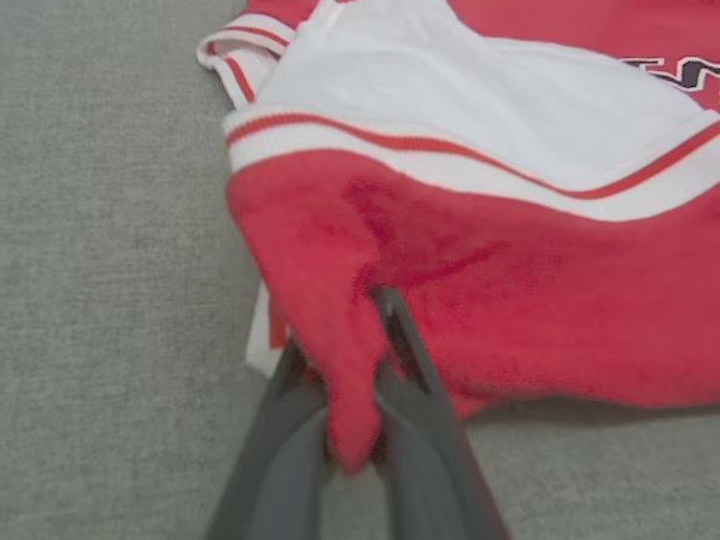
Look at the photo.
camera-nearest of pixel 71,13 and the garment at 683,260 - The garment at 683,260.
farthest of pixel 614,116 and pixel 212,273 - Pixel 614,116.
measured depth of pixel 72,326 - 135mm.
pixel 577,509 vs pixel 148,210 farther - Pixel 148,210.
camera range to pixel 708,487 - 129mm.
